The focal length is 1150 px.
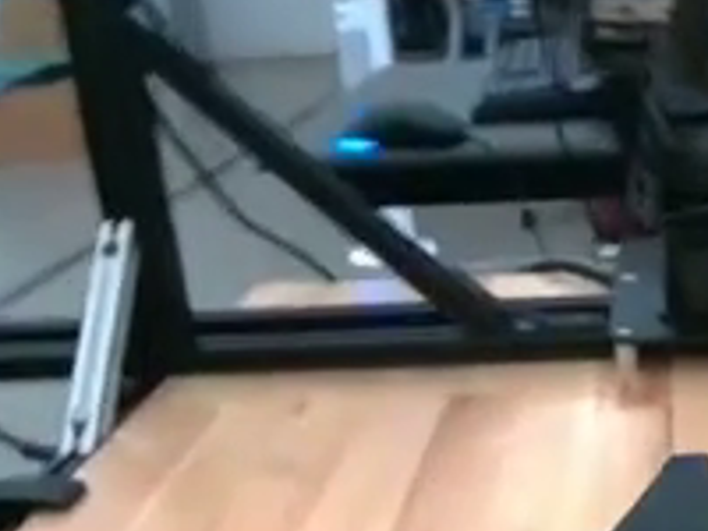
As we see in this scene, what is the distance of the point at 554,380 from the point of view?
2.304ft

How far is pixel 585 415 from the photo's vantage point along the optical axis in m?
0.65

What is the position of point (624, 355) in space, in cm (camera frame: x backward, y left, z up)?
(-70.2, -16.9, -5.6)

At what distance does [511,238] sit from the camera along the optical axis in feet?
3.69

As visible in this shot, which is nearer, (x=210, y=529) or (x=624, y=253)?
(x=210, y=529)

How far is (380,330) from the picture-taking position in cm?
80.5

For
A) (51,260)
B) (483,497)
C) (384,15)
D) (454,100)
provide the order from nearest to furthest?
(483,497)
(454,100)
(384,15)
(51,260)

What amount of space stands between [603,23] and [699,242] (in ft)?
0.77

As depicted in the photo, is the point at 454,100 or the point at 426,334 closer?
the point at 426,334

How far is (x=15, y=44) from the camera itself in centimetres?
532.3

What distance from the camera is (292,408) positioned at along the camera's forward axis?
2.369ft

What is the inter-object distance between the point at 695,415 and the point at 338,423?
0.690 ft

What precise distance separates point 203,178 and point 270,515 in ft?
0.97

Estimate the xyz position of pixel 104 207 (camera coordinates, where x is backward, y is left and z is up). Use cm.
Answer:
(-77.4, 14.9, 3.6)

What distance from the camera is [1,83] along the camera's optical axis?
207.35 inches

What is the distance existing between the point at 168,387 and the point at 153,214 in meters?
0.11

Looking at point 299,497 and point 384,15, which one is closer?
point 299,497

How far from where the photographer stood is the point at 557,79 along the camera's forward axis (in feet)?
3.87

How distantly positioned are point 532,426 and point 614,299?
151 mm

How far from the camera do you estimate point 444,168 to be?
42.87 inches

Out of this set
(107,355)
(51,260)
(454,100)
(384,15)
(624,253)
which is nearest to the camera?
(107,355)

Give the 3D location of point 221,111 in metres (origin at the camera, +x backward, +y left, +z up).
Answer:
(-0.743, 0.076, 0.094)

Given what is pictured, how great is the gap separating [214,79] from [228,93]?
0.45 inches
